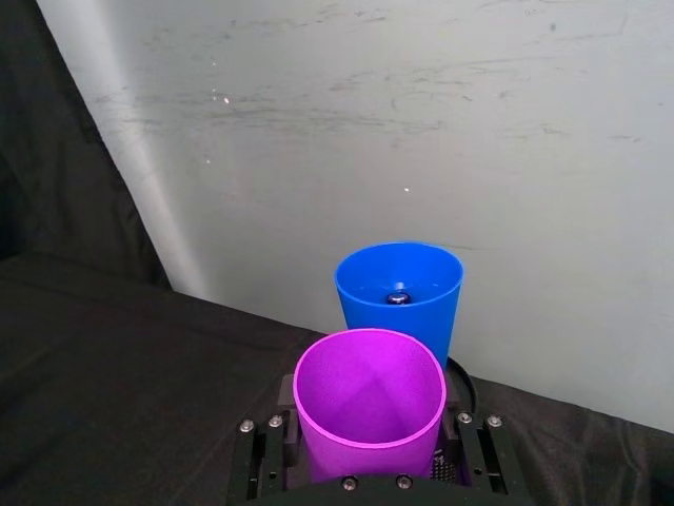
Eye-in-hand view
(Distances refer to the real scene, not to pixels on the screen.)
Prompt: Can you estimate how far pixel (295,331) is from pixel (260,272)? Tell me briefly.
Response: It comes to 49.3 centimetres.

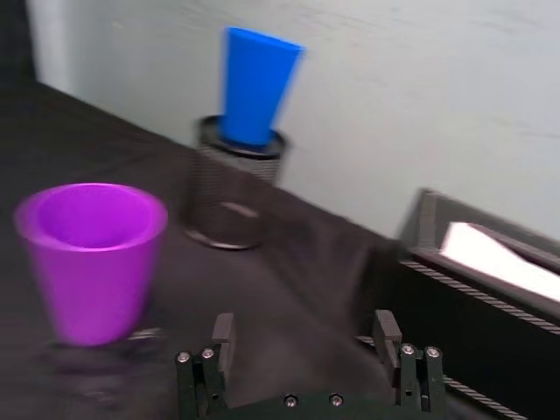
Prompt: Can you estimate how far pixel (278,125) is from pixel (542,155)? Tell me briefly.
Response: It comes to 48.3 centimetres.

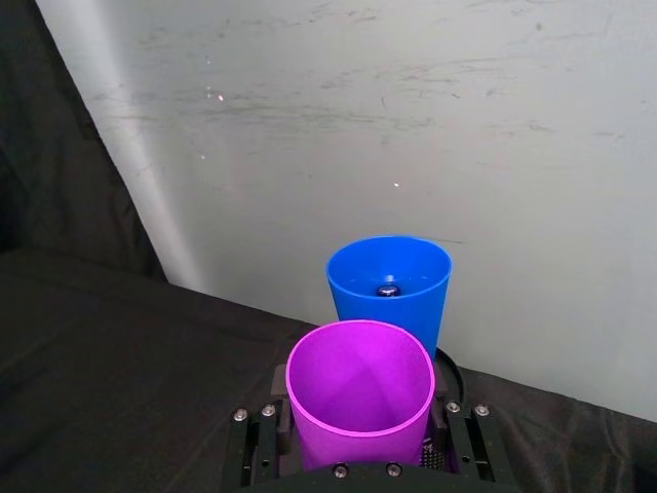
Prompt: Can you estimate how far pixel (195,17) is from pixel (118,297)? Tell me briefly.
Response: It comes to 46.3 centimetres.

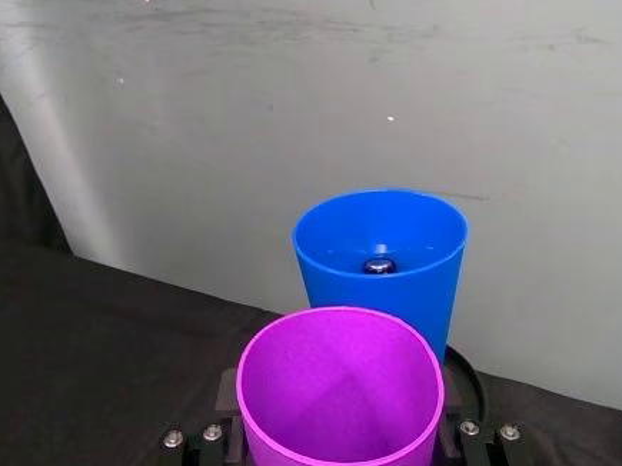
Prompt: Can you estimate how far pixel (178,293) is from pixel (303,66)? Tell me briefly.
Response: It comes to 31.9 centimetres.

